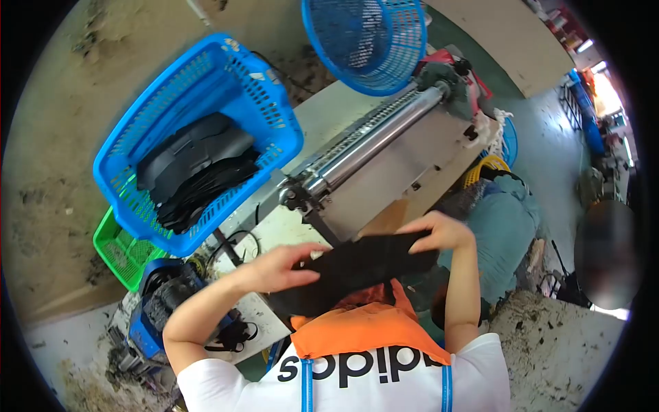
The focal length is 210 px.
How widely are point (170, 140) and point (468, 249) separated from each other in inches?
31.47

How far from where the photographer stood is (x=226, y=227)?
2.116 ft

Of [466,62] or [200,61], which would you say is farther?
[200,61]

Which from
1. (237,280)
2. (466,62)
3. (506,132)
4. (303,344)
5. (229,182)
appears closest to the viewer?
(303,344)

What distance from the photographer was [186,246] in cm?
51.0

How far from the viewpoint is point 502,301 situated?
1.18 m

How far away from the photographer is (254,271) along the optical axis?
26.8cm

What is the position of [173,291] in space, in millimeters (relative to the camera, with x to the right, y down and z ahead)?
(-395, 211, 432)

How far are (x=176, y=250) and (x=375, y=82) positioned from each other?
0.83 metres

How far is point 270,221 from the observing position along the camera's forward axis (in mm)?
635

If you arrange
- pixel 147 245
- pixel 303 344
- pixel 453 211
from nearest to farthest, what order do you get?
pixel 303 344 → pixel 147 245 → pixel 453 211

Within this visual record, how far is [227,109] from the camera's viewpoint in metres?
0.54

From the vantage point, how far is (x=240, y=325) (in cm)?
59.1

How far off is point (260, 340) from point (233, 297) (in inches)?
18.41

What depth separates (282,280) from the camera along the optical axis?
27.2 cm

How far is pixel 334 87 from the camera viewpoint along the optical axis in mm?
656

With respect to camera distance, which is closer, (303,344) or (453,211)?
(303,344)

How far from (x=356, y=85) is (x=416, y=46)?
1.210ft

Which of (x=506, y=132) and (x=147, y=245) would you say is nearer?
(x=147, y=245)

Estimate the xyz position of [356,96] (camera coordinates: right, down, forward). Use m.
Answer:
(0.128, -0.413, 0.662)

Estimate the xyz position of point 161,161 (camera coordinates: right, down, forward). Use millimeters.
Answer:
(-468, -152, 477)

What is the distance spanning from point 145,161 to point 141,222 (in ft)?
0.65

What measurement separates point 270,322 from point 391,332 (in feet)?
1.66
